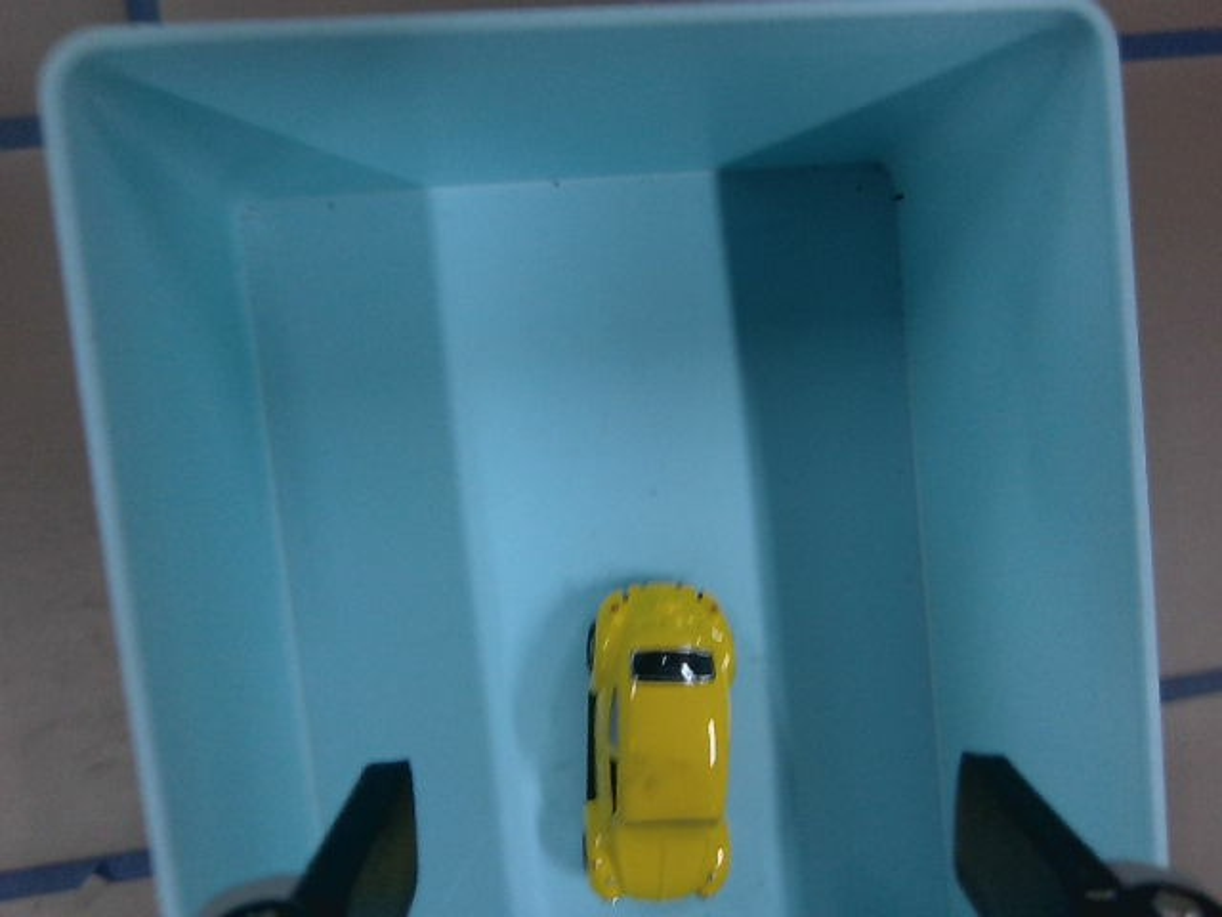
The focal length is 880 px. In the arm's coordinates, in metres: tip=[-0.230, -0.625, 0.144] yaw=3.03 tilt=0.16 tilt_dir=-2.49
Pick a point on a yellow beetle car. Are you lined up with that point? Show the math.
Yellow beetle car: at (659, 650)
Spot straight below the gripper: (613, 657)
Offset right in the image ≈ 0.014 m
Offset up in the image ≈ 0.003 m
Image right, in the arm's axes = (cos(yaw), sin(yaw)) = (cos(3.03), sin(3.03)) = (-0.994, 0.111)
Image up, in the arm's axes = (-sin(yaw), cos(yaw)) = (-0.111, -0.994)
Move = offset right × image right + offset up × image up = 0.014 × (-0.994, 0.111) + 0.003 × (-0.111, -0.994) = (-0.014, -0.001) m
Goal = tip + move = (-0.230, -0.625) + (-0.014, -0.001) = (-0.244, -0.626) m
Distance to move = √((-0.014)² + (-0.001)²) = 0.014 m
Lined up (within 0.02 m)? 0.014 < 0.02, so yes
